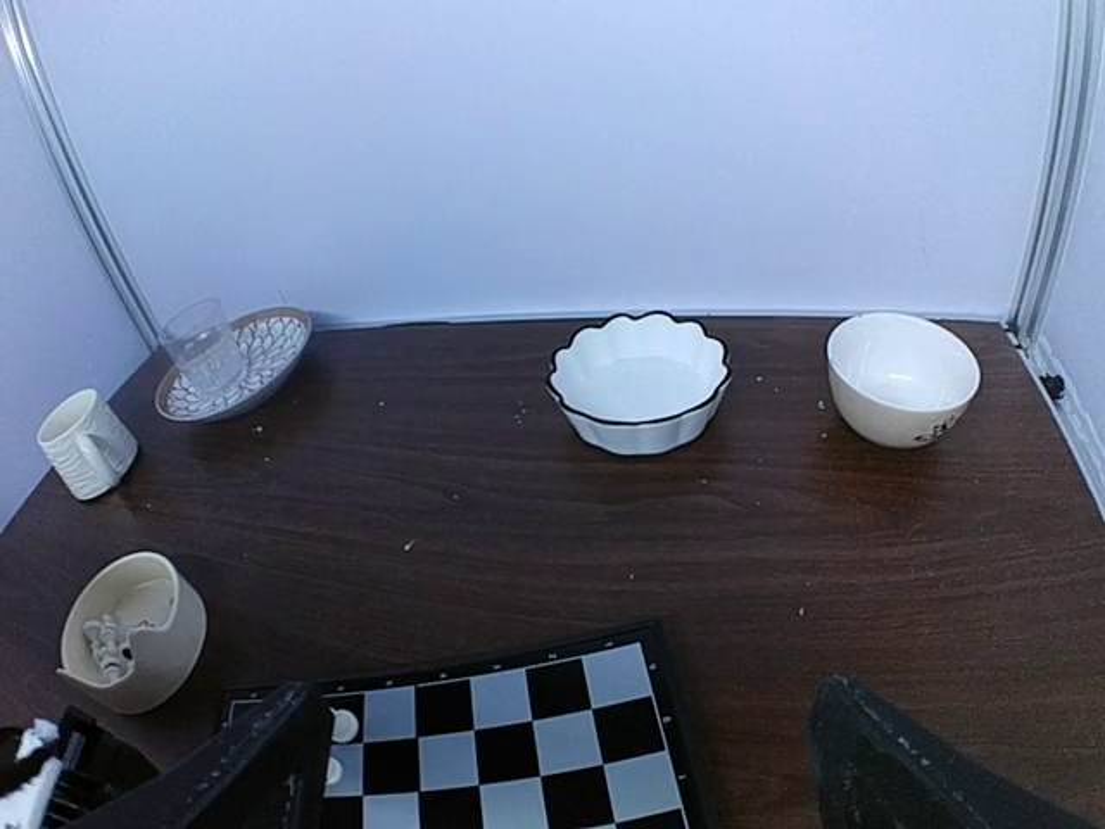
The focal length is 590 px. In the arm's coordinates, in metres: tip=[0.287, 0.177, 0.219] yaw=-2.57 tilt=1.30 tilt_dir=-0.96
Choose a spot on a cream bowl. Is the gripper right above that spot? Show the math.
Cream bowl: pixel (903, 375)
Where the gripper would land: below the picture
Error right in the picture ≈ 0.236 m
Error up in the picture ≈ 0.292 m
Picture right, in the arm's axes = (cos(yaw), sin(yaw)) = (cos(-2.57), sin(-2.57)) = (-0.841, -0.541)
Picture up, in the arm's axes = (-sin(yaw), cos(yaw)) = (0.541, -0.841)
Move = error right × picture right + error up × picture up = 0.236 × (-0.841, -0.541) + 0.292 × (0.541, -0.841) = (-0.041, -0.373) m
Target = tip + move = (0.287, 0.177) + (-0.041, -0.373) = (0.246, -0.196) m
Length of the move = √((-0.041)² + (-0.373)²) = 0.375 m
Lined up (within 0.02 m)? 0.375 ≥ 0.02, so no
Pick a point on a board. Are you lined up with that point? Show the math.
Board: pixel (565, 734)
Where the gripper would land: below the picture
Error right in the picture ≈ -0.037 m
Error up in the picture ≈ 0.066 m
Picture right, in the arm's axes = (cos(yaw), sin(yaw)) = (cos(-2.57), sin(-2.57)) = (-0.841, -0.541)
Picture up, in the arm's axes = (-sin(yaw), cos(yaw)) = (0.541, -0.841)
Move = error right × picture right + error up × picture up = -0.037 × (-0.841, -0.541) + 0.066 × (0.541, -0.841) = (0.067, -0.035) m
Target = tip + move = (0.287, 0.177) + (0.067, -0.035) = (0.354, 0.142) m
Length of the move = √(0.067² + (-0.035)²) = 0.076 m
Lined up (within 0.02 m)? 0.076 ≥ 0.02, so no
